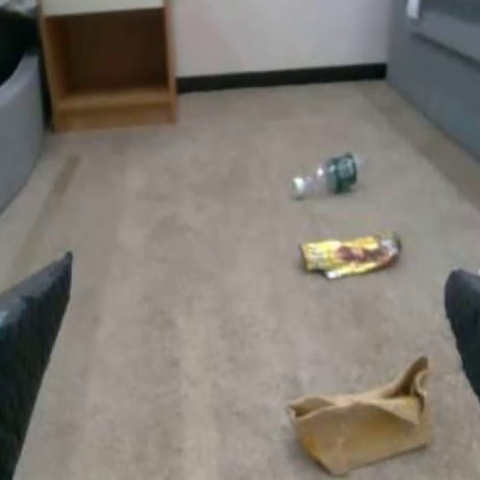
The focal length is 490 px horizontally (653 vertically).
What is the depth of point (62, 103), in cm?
159.9
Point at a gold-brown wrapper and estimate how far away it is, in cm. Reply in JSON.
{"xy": [339, 259], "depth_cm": 92.0}
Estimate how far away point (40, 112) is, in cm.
148.2
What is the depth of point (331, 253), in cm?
93.0
